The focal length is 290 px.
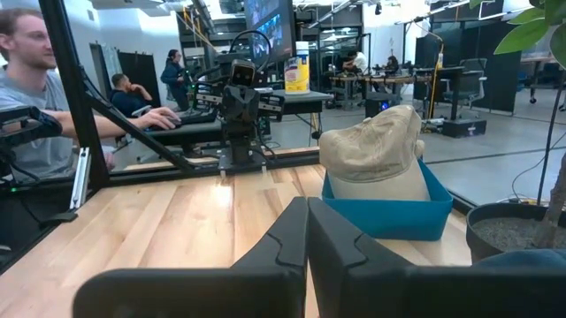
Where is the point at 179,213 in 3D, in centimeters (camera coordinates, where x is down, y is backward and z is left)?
(10.2, -55.8, 19.8)

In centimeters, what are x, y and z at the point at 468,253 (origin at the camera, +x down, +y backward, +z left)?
(12.7, -38.7, -25.7)

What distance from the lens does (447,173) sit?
2.724 meters

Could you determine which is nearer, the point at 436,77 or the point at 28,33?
the point at 28,33

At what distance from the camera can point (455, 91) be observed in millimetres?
4186

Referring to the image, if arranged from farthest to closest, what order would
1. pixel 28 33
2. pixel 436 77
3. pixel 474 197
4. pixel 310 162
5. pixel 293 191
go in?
pixel 436 77 > pixel 474 197 > pixel 28 33 > pixel 310 162 > pixel 293 191

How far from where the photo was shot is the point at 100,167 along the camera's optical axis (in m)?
0.707

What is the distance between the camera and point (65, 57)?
0.624 m

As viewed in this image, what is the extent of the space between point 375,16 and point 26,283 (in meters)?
5.810

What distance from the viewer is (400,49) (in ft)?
16.800

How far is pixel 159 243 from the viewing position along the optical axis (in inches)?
18.10

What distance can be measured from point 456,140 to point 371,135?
13.008ft

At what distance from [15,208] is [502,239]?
924 mm

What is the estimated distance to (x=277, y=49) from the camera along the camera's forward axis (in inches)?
45.09

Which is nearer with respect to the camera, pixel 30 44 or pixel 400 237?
pixel 400 237

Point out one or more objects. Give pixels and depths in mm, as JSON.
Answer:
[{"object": "seated person", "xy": [35, 97], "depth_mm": 974}]

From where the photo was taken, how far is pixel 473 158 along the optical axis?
3.053 metres

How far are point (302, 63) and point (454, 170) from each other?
2.328 m
